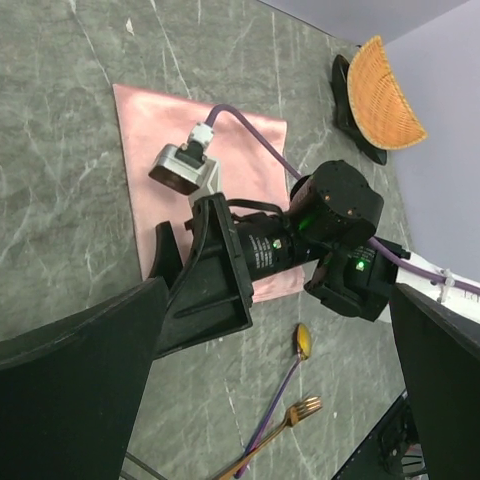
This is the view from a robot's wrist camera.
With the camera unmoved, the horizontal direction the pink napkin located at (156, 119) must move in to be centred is right.
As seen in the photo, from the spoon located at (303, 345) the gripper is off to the left.
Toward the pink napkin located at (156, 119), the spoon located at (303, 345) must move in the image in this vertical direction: up.
